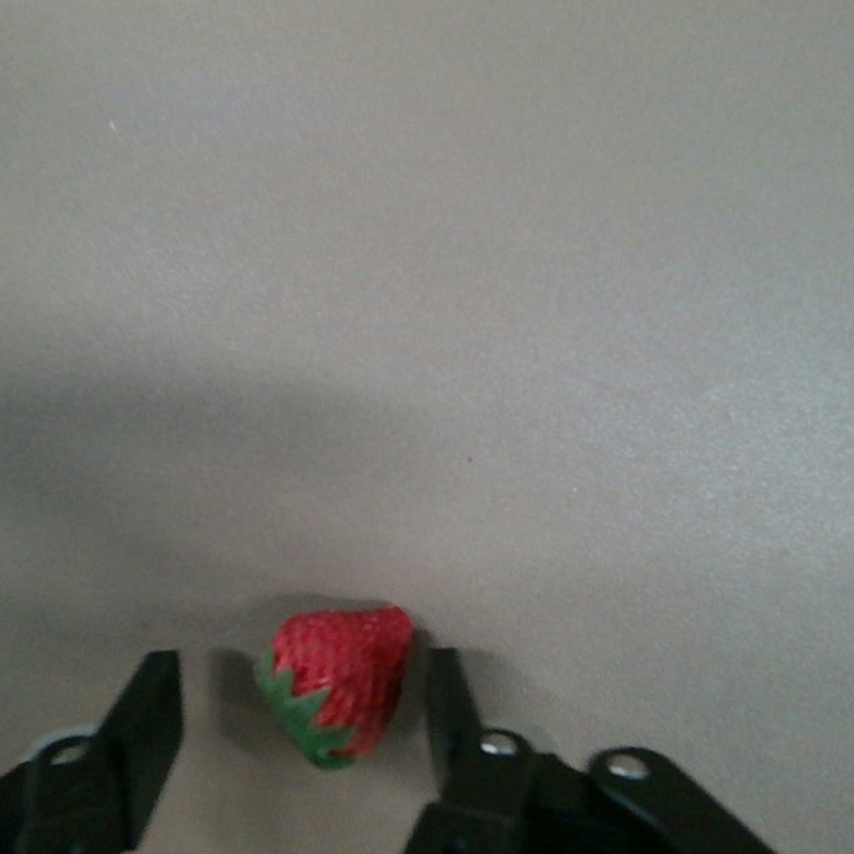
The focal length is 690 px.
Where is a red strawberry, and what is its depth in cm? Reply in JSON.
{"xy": [330, 675], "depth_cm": 14.1}
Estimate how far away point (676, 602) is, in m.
0.16
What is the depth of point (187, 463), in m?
0.17
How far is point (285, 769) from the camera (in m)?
0.17
